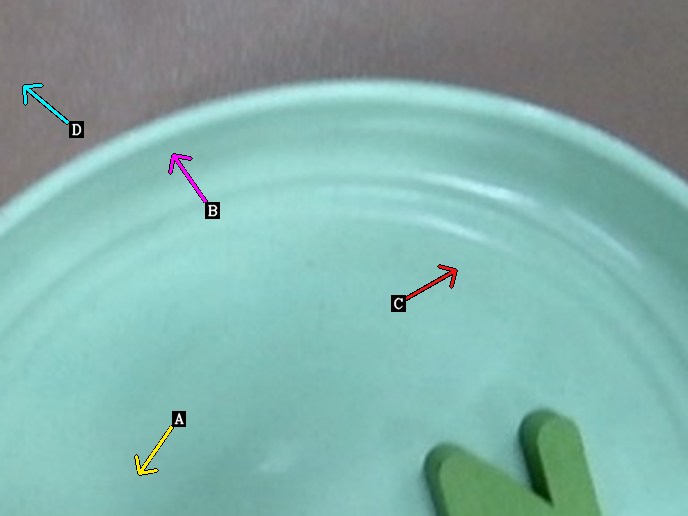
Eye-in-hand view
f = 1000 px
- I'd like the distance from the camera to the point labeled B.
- 16.5 cm
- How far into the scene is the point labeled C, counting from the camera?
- 19.5 cm
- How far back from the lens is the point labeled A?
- 18.4 cm
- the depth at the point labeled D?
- 18.1 cm
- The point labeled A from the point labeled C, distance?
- 7.2 cm
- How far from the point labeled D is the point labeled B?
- 3.7 cm
